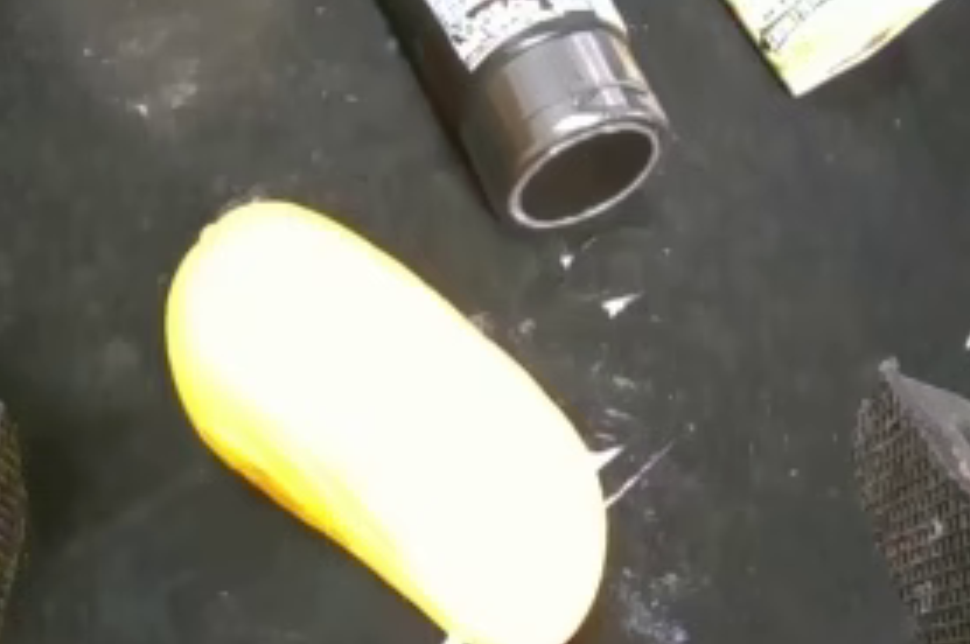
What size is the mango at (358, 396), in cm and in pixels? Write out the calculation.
Real size: about 11.6 cm
Opposite edges: (180, 263), (600, 578)
Size in pixels = sqrt((600 - 180)^2 + (578 - 263)^2) = 525 px
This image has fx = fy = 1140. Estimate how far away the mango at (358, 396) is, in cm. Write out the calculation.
Depth = focal length * real size / size in pixels = 1140 * 11.6 / 525 = 25.2 cm
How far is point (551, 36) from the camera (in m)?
0.28
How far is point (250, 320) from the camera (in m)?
0.24
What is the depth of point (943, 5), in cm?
38.6
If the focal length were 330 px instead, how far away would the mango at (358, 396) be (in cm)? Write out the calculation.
Depth = focal length * real size / size in pixels = 330 * 11.6 / 525 = 7.3 cm
